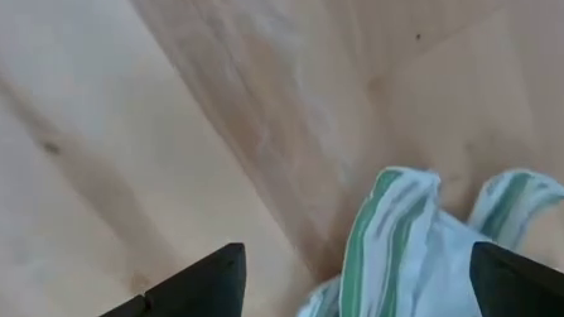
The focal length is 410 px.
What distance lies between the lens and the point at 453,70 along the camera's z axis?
0.392ft

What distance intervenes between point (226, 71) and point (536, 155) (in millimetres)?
105

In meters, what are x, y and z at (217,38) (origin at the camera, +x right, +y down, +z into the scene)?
(-0.017, -0.032, 0.114)

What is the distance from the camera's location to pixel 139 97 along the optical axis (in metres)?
0.12

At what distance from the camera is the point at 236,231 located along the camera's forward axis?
0.14 m

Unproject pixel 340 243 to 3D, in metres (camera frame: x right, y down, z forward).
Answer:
(0.020, 0.029, 0.139)

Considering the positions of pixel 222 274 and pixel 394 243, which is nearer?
pixel 222 274

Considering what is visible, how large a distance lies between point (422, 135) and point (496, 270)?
0.05 m

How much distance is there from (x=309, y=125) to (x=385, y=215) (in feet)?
0.13

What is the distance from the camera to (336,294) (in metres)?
0.14

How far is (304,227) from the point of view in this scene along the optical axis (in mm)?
136

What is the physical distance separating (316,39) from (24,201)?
98 mm

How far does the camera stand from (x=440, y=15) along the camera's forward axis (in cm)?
11.4

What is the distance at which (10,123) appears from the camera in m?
0.12

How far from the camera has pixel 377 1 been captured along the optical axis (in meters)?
0.11

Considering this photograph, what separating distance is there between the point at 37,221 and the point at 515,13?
6.13 inches

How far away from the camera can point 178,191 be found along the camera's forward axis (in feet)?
0.42

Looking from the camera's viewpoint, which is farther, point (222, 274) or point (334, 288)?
point (334, 288)

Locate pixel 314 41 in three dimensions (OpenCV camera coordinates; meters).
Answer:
(0.009, -0.032, 0.115)

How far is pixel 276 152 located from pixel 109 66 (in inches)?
2.02
